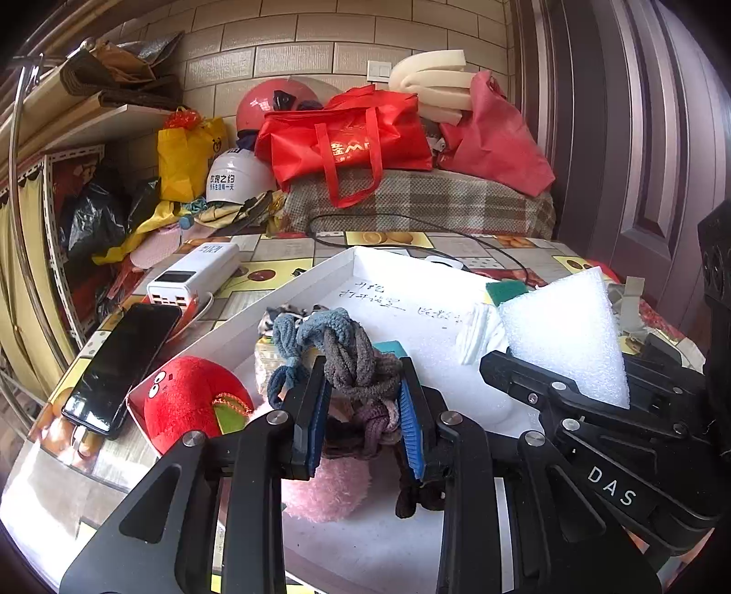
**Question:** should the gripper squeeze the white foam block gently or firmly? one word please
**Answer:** gently

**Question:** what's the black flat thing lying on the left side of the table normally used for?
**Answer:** it's a phone, normally used for calls, messages and going online.

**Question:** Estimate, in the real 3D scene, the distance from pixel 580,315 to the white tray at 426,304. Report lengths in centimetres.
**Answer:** ~21.2 centimetres.

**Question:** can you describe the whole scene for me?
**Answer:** a black gripper is reaching over a white open box on a table with a patterned cloth, with soft toys and a knotted rope in the box. a phone and a white device sit to the left of the box. behind the table there are red bags, helmets and other clutter against a tiled wall.

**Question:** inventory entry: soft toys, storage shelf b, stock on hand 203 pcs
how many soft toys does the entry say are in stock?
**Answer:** the entry says there are 203 pcs in stock.

